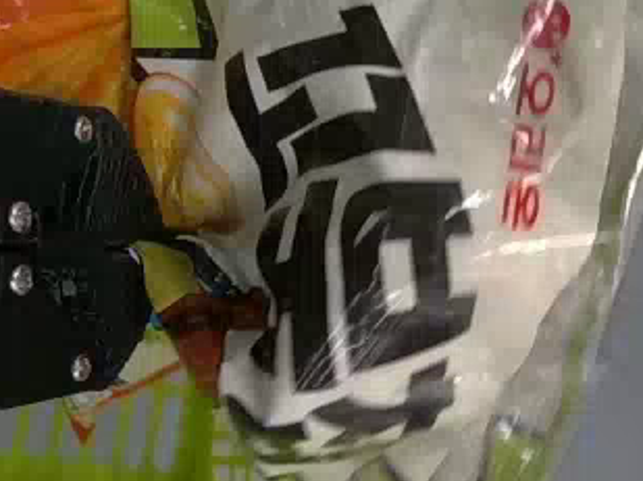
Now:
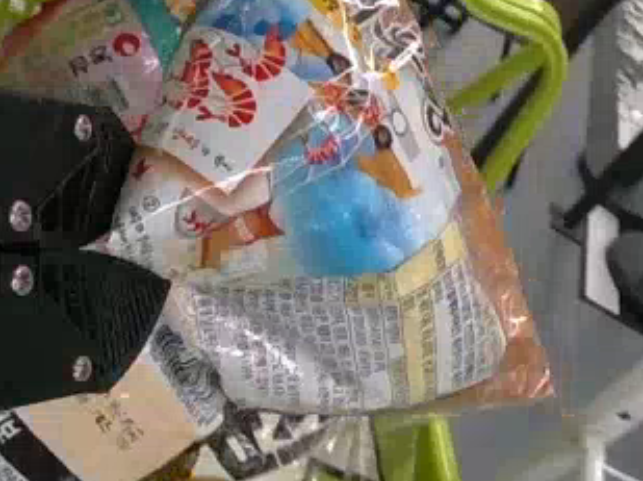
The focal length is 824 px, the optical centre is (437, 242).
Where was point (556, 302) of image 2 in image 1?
out of view
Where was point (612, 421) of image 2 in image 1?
out of view
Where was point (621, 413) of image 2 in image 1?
out of view
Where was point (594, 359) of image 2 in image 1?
out of view
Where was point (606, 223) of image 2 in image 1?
out of view
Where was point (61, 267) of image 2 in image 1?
on the gripper
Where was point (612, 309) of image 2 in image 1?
out of view
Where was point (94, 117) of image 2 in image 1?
on the gripper
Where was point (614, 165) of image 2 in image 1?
out of view
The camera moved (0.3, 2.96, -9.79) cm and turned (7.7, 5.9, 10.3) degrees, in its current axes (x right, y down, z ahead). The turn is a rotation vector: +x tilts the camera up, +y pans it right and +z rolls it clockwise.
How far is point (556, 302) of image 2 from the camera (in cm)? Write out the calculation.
Match in image 1: out of view, so can't triangulate
Depth ~ 198.9 cm
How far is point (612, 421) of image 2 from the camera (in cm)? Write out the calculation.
Match in image 1: out of view, so can't triangulate
Depth ~ 35.0 cm
